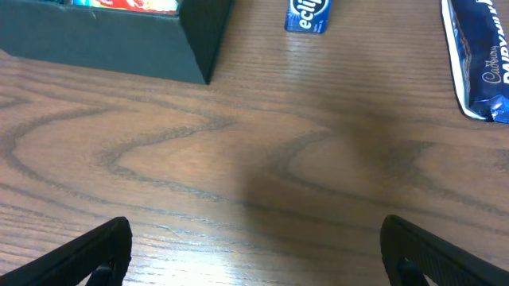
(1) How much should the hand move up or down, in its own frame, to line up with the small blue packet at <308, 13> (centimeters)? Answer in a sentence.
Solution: The TCP, moving up or down in gripper coordinates to center on the small blue packet at <308, 13>, needs to go 8.1 cm up.
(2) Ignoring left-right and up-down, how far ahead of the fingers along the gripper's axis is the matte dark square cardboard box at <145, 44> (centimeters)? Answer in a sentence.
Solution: Ignoring sideways offset, the matte dark square cardboard box at <145, 44> is ahead of the fingertips along the gripper's pointing direction by 13.1 cm.
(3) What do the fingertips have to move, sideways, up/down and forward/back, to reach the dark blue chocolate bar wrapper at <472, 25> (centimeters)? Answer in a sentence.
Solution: The displacement from the fingertips to the dark blue chocolate bar wrapper at <472, 25> in the end-effector frame is 18.3 cm to the right, 7.1 cm up and 16.5 cm forward.
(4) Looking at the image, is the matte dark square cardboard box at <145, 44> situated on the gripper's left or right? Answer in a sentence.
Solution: The side of the gripper that the matte dark square cardboard box at <145, 44> is on is the left.
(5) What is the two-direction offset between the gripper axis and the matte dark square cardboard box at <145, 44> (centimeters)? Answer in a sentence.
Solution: In the end effector's frame, pointing the fingers straight at the matte dark square cardboard box at <145, 44> calls for a shift of 8.0 cm to the left and 5.8 cm up.
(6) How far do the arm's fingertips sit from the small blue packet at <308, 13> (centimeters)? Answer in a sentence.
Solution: The distance separating the small blue packet at <308, 13> from the fingertips is 20.2 cm.
